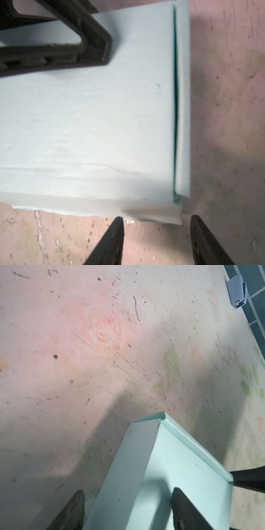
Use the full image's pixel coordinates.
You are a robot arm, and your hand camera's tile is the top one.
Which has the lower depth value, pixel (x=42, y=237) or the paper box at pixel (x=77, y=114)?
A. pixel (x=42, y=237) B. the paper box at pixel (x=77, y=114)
B
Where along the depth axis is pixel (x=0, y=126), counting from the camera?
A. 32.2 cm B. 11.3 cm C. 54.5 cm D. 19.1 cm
B
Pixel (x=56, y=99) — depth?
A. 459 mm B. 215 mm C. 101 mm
C
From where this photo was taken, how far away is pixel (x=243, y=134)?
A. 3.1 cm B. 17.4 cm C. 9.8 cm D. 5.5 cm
C
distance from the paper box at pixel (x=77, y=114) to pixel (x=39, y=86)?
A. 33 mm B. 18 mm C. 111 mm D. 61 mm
A
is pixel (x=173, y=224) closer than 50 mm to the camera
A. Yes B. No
B
